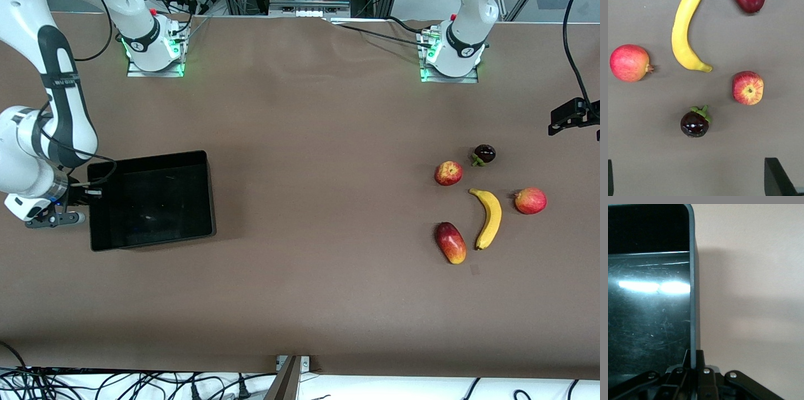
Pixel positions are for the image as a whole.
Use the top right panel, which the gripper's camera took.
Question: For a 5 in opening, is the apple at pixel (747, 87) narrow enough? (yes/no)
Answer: yes

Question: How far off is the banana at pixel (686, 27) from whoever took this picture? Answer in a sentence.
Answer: The banana at pixel (686, 27) has a depth from the camera of 51 cm.

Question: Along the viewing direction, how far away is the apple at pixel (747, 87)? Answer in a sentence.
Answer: The apple at pixel (747, 87) is at a depth of 51 cm.

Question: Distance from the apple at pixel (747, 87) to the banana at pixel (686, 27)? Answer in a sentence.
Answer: The real-world distance between the banana at pixel (686, 27) and the apple at pixel (747, 87) is approximately 17 cm.

